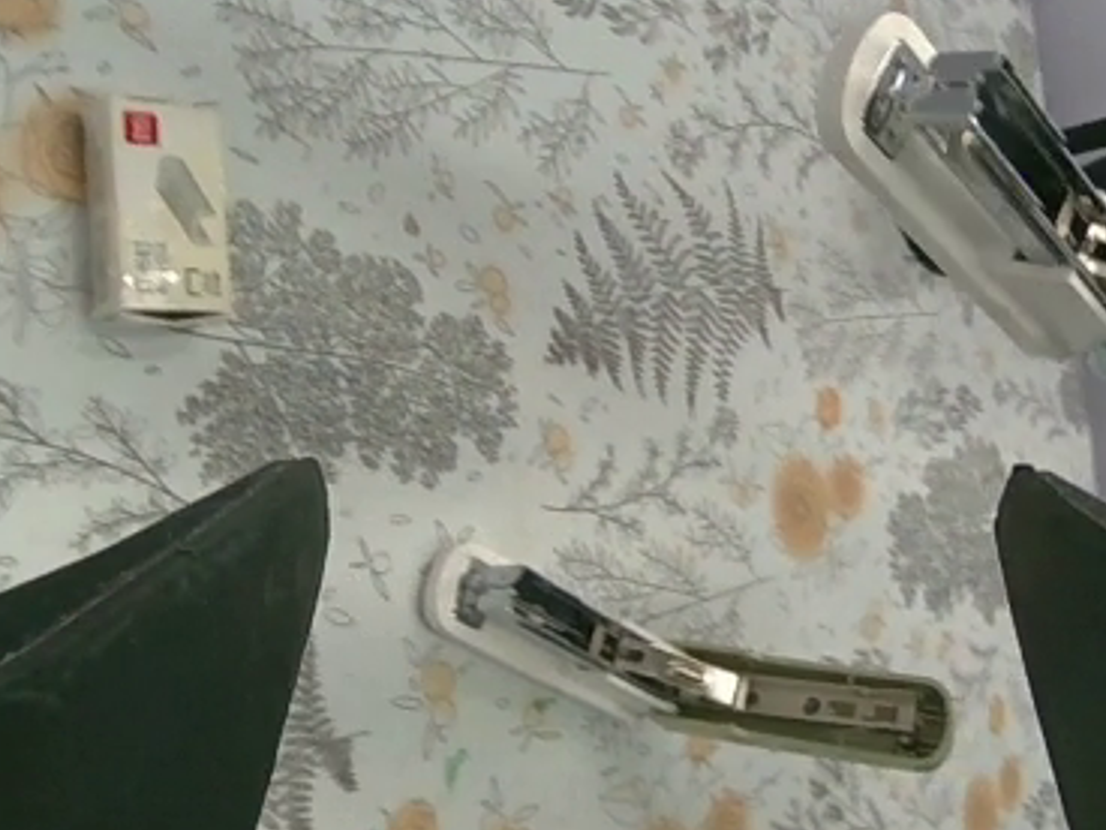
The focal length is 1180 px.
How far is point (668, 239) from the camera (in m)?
0.483
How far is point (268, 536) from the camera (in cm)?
13.0
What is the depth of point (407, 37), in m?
0.391
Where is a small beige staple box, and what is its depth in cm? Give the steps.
Location: (160, 196)
Endpoints: (153, 101), (164, 323)
Span in pixels = √((164 - 153)² + (323 - 101)²) = 222 px
True span ≈ 5.7 cm
Depth = focal length · true span / span in pixels = 1180 · 5.7 / 222 = 30.3 cm
